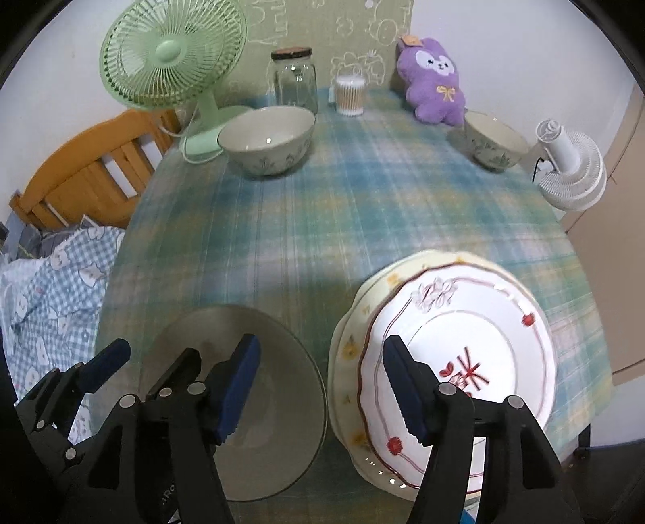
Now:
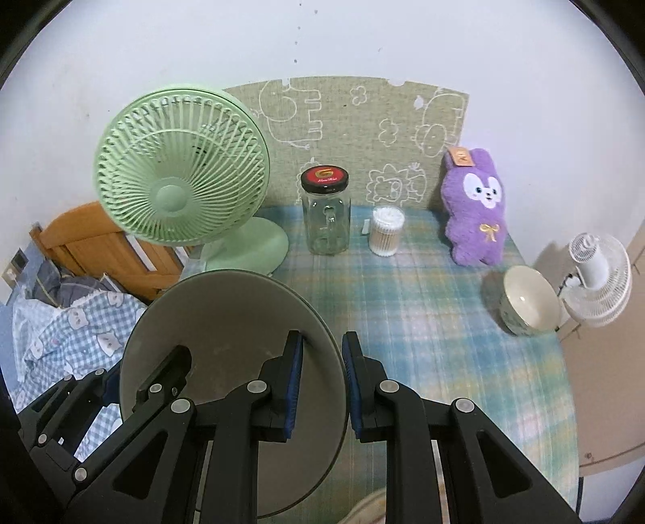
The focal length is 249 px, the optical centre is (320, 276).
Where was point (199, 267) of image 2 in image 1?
[179, 148]
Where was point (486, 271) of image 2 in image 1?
[450, 128]
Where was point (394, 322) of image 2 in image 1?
[367, 150]
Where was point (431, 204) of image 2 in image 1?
[391, 85]
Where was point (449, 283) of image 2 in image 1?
[415, 130]
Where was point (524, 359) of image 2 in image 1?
[505, 189]
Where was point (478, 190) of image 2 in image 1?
[430, 61]
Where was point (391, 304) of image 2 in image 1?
[361, 140]
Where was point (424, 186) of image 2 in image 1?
[383, 70]
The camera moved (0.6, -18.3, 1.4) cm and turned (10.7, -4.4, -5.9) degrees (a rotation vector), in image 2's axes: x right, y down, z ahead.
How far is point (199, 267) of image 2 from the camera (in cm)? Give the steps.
Match in image 1: (179, 148)
Lens distortion: too large to triangulate
Depth ≈ 43.4 cm
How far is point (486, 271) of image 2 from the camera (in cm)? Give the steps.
Match in image 1: (450, 128)
Lens distortion: too large to triangulate
Depth ≈ 39.7 cm
